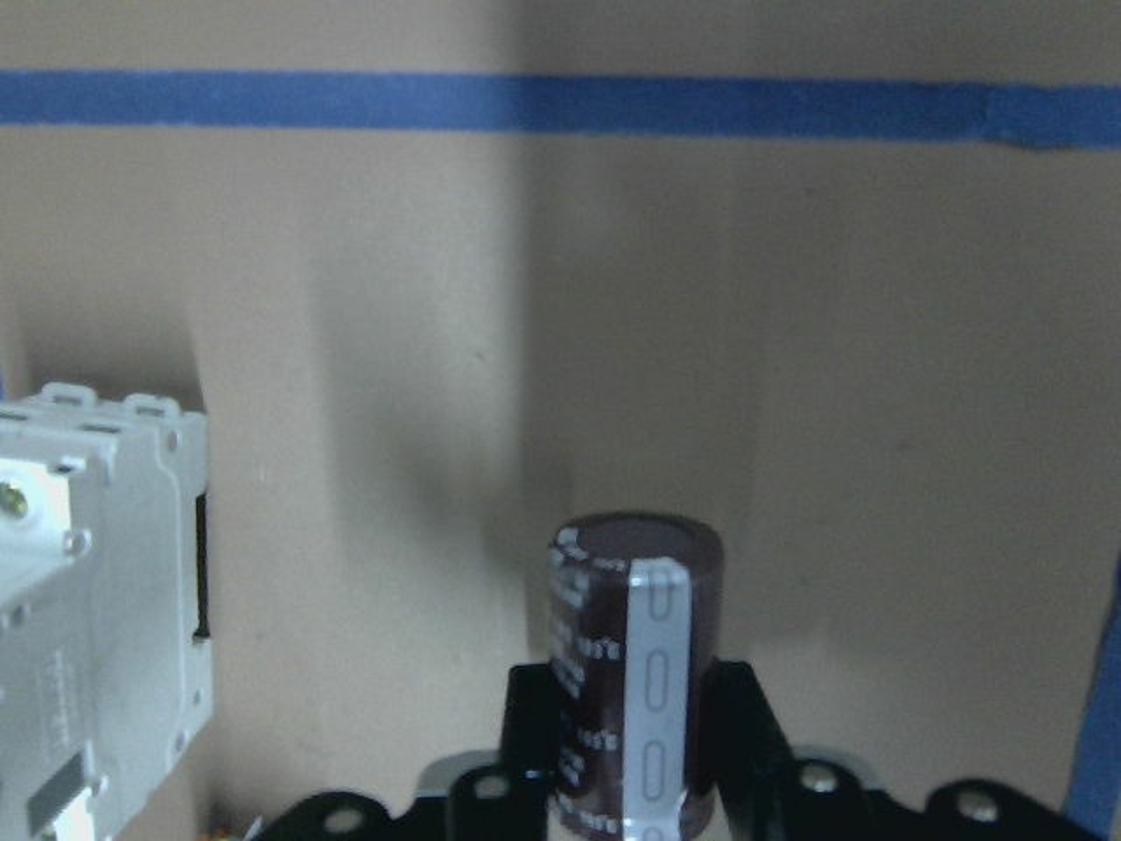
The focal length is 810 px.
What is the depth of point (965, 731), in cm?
16.8
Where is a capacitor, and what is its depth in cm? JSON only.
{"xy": [633, 577], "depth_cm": 13.1}
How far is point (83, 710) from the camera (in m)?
0.15
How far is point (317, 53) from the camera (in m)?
0.15
